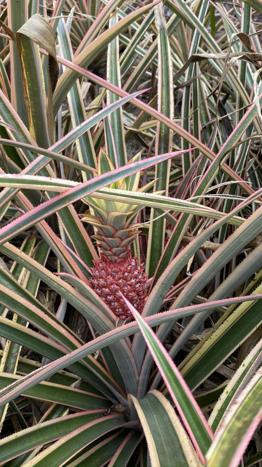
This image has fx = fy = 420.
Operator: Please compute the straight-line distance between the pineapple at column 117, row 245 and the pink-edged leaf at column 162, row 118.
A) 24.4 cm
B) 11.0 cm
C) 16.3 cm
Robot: A
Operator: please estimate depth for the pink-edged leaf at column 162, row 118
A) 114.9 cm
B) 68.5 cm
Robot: B
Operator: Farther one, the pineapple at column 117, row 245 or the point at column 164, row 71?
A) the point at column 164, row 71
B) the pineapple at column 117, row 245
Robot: A
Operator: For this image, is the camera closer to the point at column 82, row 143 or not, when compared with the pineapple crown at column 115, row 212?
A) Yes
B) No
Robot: B
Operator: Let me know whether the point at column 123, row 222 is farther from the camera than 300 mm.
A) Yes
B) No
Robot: A
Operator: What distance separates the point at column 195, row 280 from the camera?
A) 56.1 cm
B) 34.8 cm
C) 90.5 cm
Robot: A
